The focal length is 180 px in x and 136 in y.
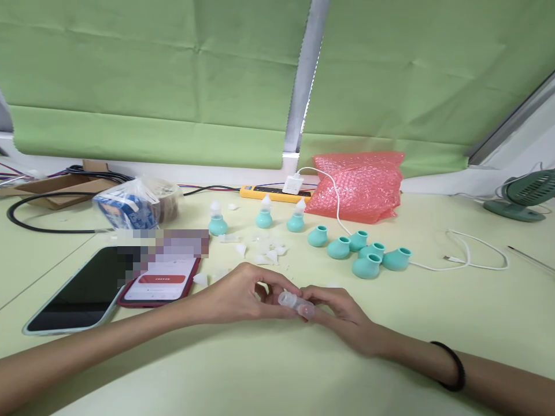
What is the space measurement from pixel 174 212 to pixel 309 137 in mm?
436

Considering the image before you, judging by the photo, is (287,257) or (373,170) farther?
(373,170)

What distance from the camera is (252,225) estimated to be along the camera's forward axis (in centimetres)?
40.7

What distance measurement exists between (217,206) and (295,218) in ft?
0.524

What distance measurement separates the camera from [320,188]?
0.483 m

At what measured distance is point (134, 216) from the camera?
11.55 inches

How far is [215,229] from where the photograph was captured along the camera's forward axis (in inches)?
14.05

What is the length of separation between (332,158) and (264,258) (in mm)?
401

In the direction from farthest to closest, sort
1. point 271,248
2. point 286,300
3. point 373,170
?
1. point 373,170
2. point 271,248
3. point 286,300

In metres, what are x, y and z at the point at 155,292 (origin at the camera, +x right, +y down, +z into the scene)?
(-0.163, 0.149, 0.235)

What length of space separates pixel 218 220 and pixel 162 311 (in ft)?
0.695

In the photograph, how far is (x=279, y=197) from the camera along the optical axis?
494 mm

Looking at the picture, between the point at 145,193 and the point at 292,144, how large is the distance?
0.462 meters

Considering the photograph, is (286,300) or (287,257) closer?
(286,300)

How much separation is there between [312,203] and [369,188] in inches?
5.49

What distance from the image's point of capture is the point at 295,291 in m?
0.203

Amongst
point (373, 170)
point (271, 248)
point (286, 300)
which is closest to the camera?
point (286, 300)

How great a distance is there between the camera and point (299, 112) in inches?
20.84

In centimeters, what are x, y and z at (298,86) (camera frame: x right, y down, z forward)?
(5.3, -41.8, 48.4)

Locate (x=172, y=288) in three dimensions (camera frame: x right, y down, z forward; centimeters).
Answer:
(-14.4, 14.6, 24.4)

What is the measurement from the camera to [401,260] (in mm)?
320

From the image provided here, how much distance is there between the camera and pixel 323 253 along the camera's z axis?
1.157ft
